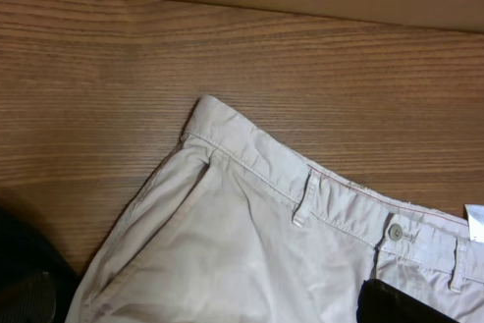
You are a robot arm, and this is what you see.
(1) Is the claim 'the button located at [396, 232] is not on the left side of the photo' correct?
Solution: Yes
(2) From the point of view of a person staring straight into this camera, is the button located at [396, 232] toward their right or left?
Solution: Left
